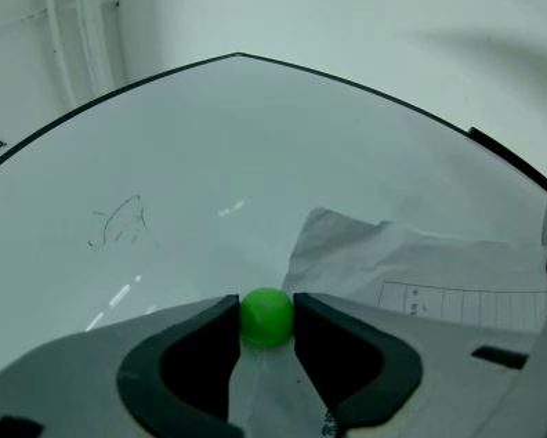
measured distance the spot at pixel (290, 185) to the spot at pixel (142, 96) (m) = 0.281
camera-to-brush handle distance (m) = No brush handle in view
small green ball pixel = (265, 315)
the spot at pixel (123, 49) range from camera (m) = 1.214
